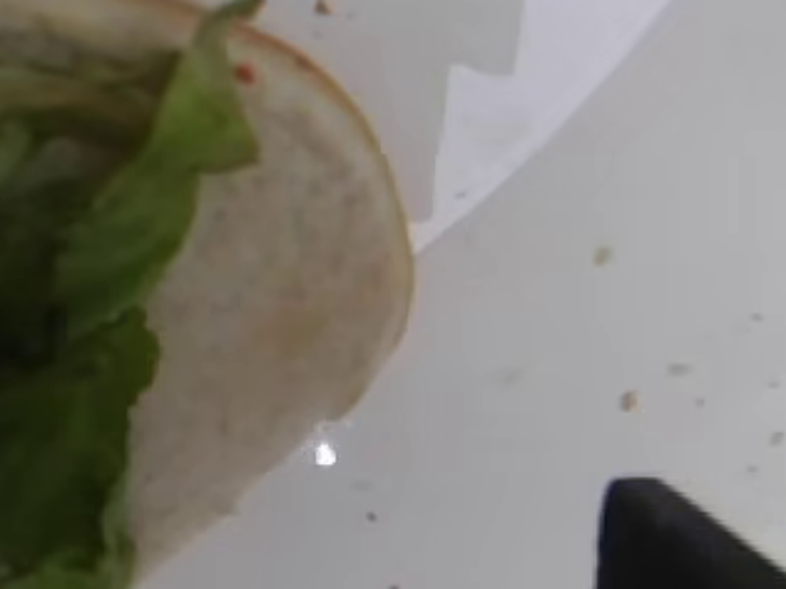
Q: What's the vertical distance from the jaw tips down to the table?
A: 2.2 inches.
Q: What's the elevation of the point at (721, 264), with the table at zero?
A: 0.0 inches.
